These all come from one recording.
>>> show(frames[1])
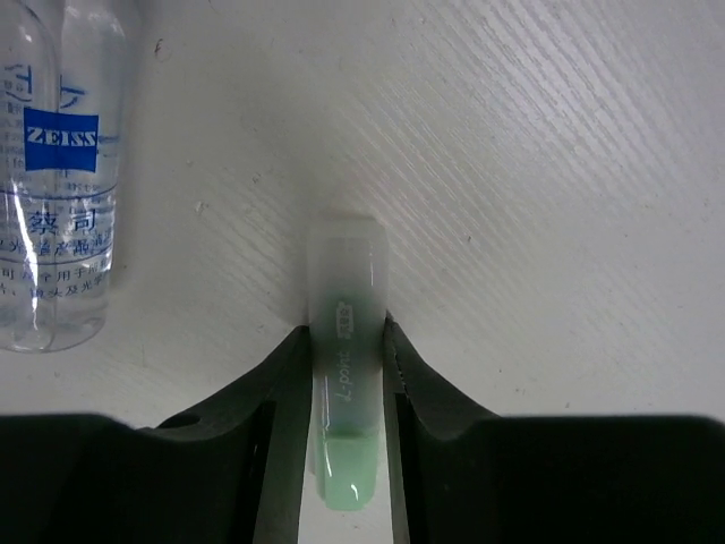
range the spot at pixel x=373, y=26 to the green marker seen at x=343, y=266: 6.3 centimetres.
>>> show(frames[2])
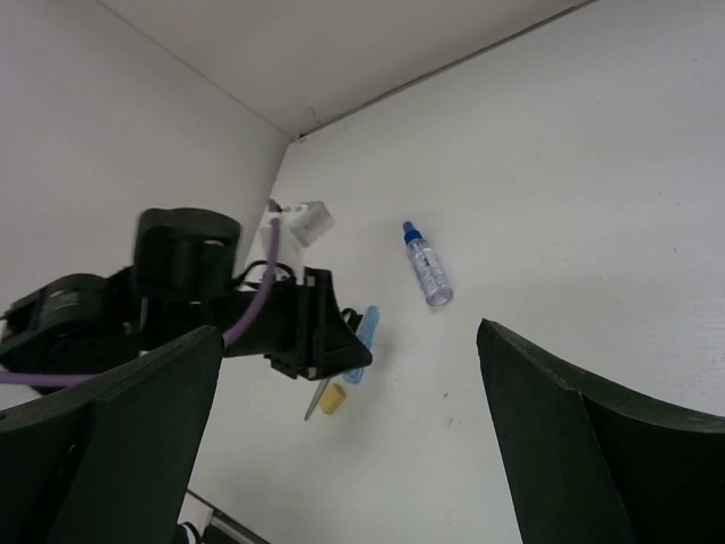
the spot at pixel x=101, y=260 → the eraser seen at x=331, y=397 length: 48.0 centimetres.
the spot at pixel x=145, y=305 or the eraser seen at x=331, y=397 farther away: The eraser seen at x=331, y=397.
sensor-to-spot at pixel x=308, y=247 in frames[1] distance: 13.2 centimetres.
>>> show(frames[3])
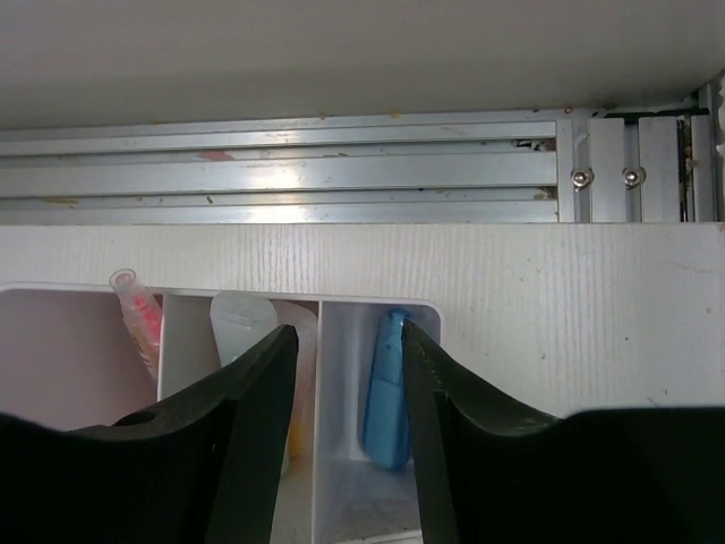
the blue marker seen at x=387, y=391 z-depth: 23.7 centimetres.
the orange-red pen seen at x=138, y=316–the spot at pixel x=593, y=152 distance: 25.9 centimetres.
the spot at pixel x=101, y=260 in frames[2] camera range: 74.7 centimetres.
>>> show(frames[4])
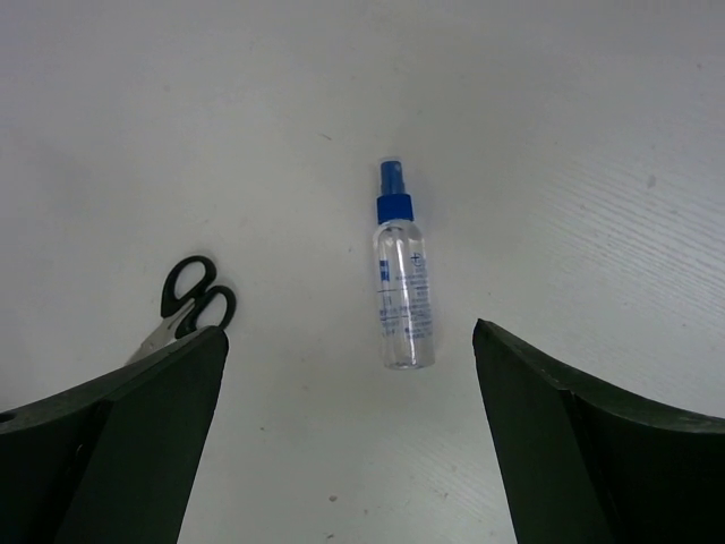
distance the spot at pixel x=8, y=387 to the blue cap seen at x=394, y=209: 40.2 centimetres.
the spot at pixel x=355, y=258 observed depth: 30.6 centimetres.
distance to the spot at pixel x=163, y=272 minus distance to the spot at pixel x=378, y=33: 5.5 centimetres.
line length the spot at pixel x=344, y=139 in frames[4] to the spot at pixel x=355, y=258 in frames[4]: 8.2 centimetres.
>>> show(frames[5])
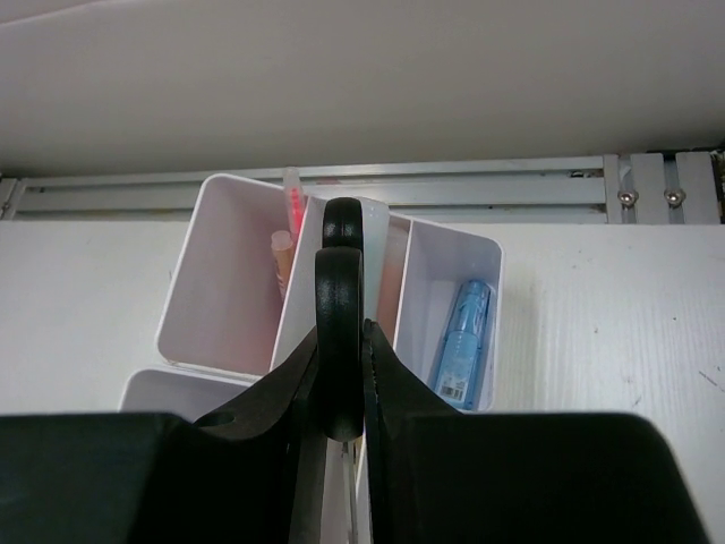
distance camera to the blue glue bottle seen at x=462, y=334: 28.3 centimetres.
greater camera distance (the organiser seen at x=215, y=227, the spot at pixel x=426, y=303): The spot at pixel x=426, y=303.
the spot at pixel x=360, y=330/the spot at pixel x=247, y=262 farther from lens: The spot at pixel x=247, y=262.
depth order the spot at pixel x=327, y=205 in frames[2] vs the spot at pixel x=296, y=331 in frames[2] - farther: The spot at pixel x=327, y=205 in frames[2].
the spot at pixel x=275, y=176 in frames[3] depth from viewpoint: 29.0 centimetres.
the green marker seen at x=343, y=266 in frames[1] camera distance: 13.2 centimetres.
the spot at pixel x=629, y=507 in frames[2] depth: 6.5 centimetres.
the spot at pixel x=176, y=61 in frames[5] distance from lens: 32.0 centimetres.
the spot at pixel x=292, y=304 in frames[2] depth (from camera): 38.6 centimetres.
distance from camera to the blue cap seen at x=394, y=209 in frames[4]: 27.5 centimetres.
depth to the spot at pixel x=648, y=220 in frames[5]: 31.2 centimetres.
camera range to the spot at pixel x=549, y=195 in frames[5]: 33.9 centimetres.
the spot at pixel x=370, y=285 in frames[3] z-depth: 25.9 centimetres.
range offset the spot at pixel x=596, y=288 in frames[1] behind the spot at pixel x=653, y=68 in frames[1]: 3.1 centimetres.
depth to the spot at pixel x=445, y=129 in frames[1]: 11.5 centimetres.
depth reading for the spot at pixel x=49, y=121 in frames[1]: 9.2 centimetres.
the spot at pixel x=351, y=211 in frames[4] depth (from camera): 30.7 centimetres.
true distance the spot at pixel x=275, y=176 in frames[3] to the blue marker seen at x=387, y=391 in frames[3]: 15.3 centimetres.
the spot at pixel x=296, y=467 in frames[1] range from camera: 10.6 centimetres.
